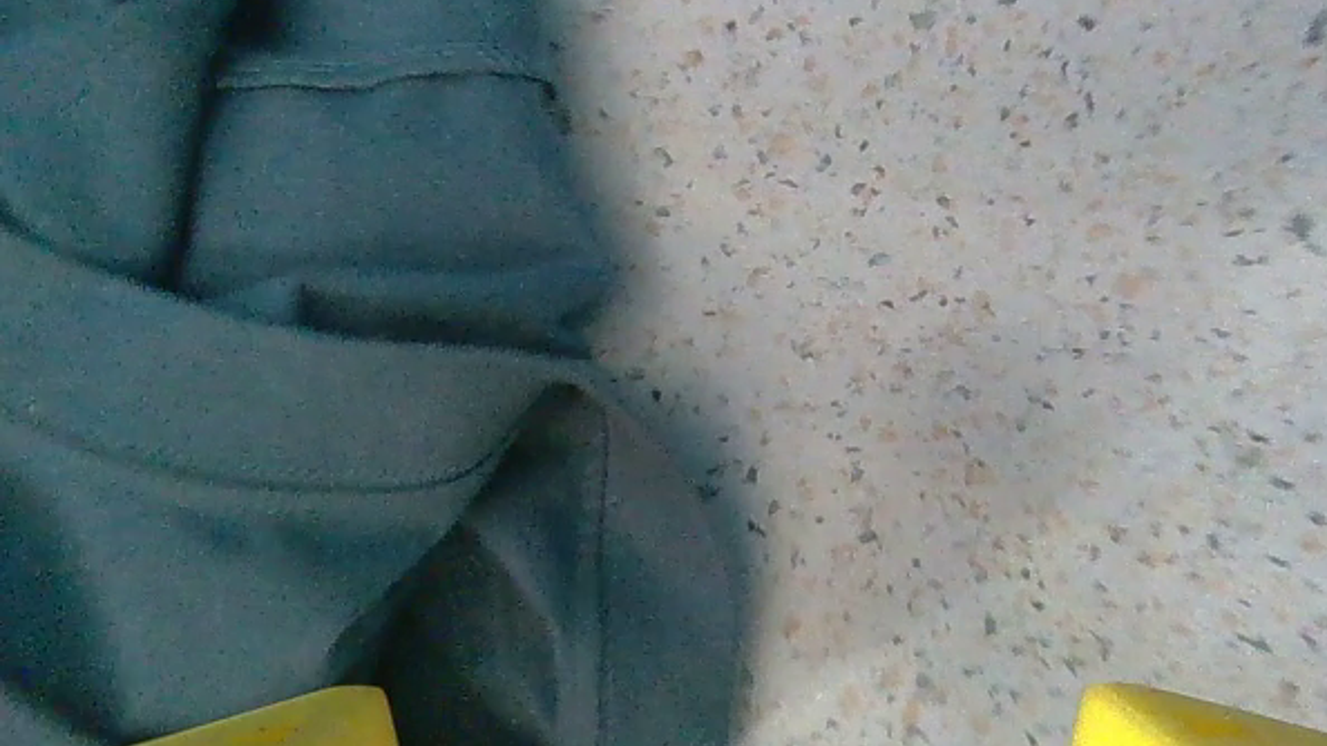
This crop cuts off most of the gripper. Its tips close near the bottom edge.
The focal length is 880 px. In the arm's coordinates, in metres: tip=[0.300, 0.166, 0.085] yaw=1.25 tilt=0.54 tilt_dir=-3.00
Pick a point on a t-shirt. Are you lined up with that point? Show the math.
T-shirt: pixel (336, 376)
Where the gripper would land: (828, 600)
Error right in the picture ~ -0.068 m
Error up in the picture ~ 0.041 m
Picture right, in the arm's axes = (cos(yaw), sin(yaw)) = (cos(1.25), sin(1.25)) = (0.315, 0.949)
Picture up, in the arm's axes = (-sin(yaw), cos(yaw)) = (-0.949, 0.315)
Move = error right * picture right + error up * picture up = -0.068 * (0.315, 0.949) + 0.041 * (-0.949, 0.315) = (-0.060, -0.052) m
New position = tip + move = (0.300, 0.166) + (-0.060, -0.052) = (0.240, 0.114) m
Distance to move = sqrt((-0.060)**2 + (-0.052)**2) = 0.079 m
Lined up (within 0.02 m)? 0.079 >= 0.02, so no
